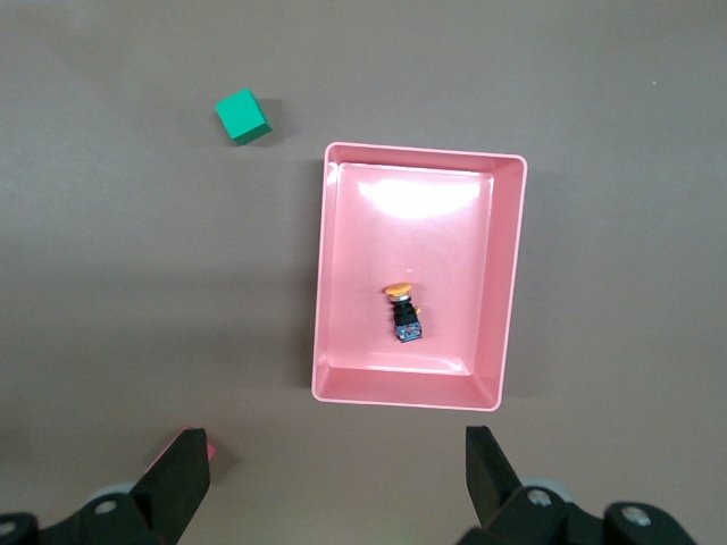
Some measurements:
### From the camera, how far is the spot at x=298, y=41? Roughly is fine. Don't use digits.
five hundred ninety-two millimetres

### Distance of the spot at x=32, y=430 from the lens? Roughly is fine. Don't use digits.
six hundred sixty-six millimetres

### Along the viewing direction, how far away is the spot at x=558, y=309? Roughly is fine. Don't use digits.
six hundred thirty-five millimetres

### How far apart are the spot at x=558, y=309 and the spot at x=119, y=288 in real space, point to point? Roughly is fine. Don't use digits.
six hundred thirty-nine millimetres

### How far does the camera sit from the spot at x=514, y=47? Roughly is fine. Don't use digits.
five hundred ninety millimetres

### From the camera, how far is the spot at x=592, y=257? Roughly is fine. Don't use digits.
six hundred twenty-five millimetres

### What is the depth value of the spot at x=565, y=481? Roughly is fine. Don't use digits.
six hundred sixty-nine millimetres

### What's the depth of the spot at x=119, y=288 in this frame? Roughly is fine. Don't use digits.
six hundred thirty-eight millimetres

